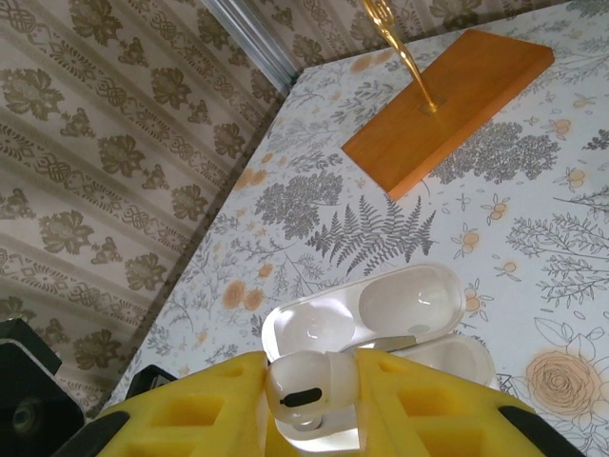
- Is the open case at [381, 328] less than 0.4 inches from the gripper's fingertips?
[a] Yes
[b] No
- [b]
